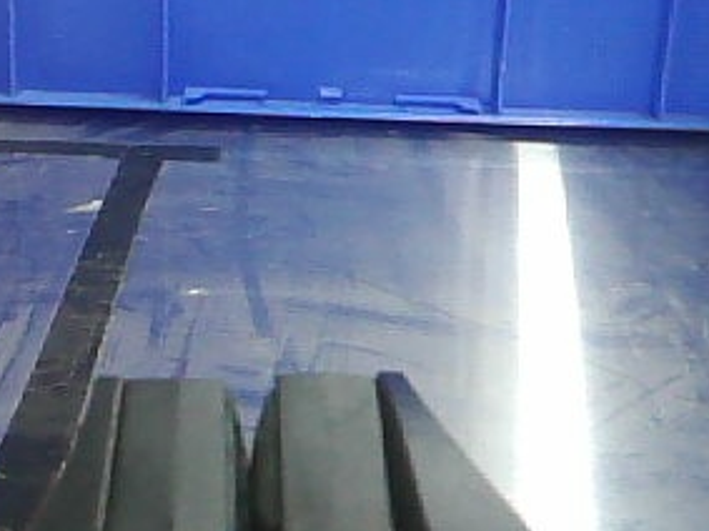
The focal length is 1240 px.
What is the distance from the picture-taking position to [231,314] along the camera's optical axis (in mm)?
356

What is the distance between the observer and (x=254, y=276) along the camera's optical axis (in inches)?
15.00

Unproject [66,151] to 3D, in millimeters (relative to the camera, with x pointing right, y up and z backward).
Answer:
(-114, 45, -479)

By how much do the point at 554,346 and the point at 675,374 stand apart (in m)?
0.032

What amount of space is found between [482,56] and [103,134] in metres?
0.162

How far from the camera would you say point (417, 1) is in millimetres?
509

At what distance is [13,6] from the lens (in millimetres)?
506

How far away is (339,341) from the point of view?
344mm

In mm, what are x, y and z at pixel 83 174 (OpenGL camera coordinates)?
(-102, 34, -457)

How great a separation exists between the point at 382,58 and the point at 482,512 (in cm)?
44.4

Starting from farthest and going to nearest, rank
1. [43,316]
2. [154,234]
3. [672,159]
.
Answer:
1. [672,159]
2. [154,234]
3. [43,316]

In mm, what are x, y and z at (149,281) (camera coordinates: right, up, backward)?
(-62, -5, -372)

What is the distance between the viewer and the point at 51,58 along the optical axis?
0.516m

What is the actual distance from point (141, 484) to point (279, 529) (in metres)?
0.011

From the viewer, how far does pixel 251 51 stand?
51.7 centimetres

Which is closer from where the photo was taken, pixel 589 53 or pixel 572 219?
pixel 572 219

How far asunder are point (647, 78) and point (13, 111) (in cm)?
27.0

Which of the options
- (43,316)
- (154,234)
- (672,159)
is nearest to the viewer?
(43,316)

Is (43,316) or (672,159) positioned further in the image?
(672,159)

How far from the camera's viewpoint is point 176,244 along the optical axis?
40.2cm

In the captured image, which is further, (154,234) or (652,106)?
(652,106)

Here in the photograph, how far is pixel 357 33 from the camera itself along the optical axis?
515mm
